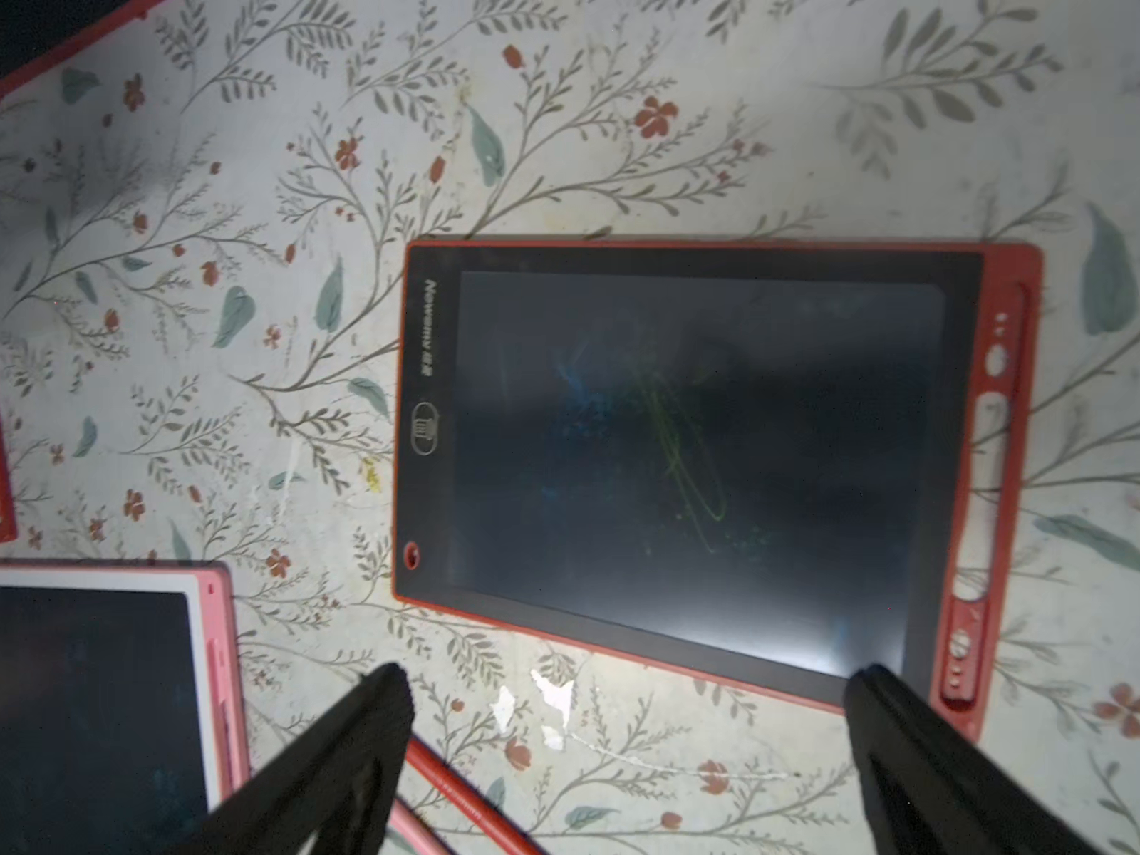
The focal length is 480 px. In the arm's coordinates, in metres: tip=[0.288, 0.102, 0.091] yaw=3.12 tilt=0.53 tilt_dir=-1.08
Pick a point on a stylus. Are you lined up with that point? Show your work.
Stylus: at (427, 764)
Going straight down, the gripper lands at: (701, 569)
Gap right in the image ≈ -0.119 m
Gap up in the image ≈ -0.092 m
Image right, in the arm's axes = (cos(yaw), sin(yaw)) = (cos(3.12), sin(3.12)) = (-1.000, 0.022)
Image up, in the arm's axes = (-sin(yaw), cos(yaw)) = (-0.022, -1.000)
Move = gap right · image right + gap up · image up = -0.119 · (-1.000, 0.022) + (-0.092) · (-0.022, -1.000) = (0.121, 0.089) m
Target = tip + move = (0.288, 0.102) + (0.121, 0.089) = (0.409, 0.191) m
Distance to move = √(0.121² + 0.089²) = 0.150 m
Lined up (within 0.02 m)? 0.150 ≥ 0.02, so no
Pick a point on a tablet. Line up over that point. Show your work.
Tablet: at (697, 485)
Going straight down, the gripper lands at: (701, 569)
Gap right in the image ≈ -0.001 m
Gap up in the image ≈ 0.029 m
Image right, in the arm's axes = (cos(yaw), sin(yaw)) = (cos(3.12), sin(3.12)) = (-1.000, 0.022)
Image up, in the arm's axes = (-sin(yaw), cos(yaw)) = (-0.022, -1.000)
Move = gap right · image right + gap up · image up = -0.001 · (-1.000, 0.022) + 0.029 · (-0.022, -1.000) = (0.000, -0.029) m
Target = tip + move = (0.288, 0.102) + (0.000, -0.029) = (0.288, 0.073) m
Distance to move = √(0.000² + (-0.029)²) = 0.029 m
Already lined up (within 0.02 m)? 0.029 ≥ 0.02, so no
